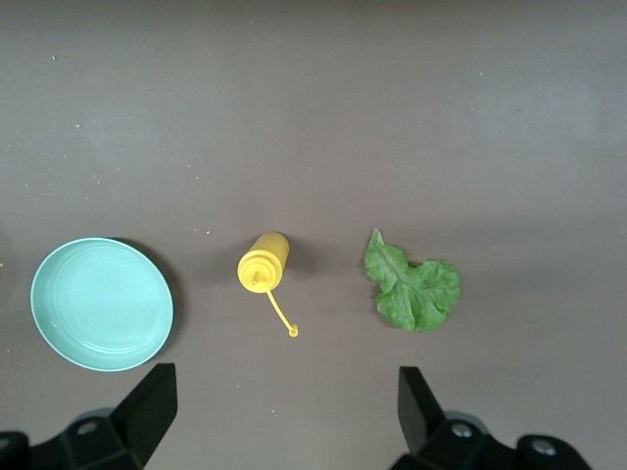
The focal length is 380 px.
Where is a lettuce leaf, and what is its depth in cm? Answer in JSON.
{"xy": [416, 299], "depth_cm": 54.8}
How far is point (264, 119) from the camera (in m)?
0.51
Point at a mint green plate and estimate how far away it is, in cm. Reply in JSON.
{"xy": [101, 299], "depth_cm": 54.8}
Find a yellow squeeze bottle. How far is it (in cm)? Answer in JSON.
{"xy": [262, 264], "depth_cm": 39.4}
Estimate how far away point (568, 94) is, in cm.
50.6
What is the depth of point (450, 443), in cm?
9.9
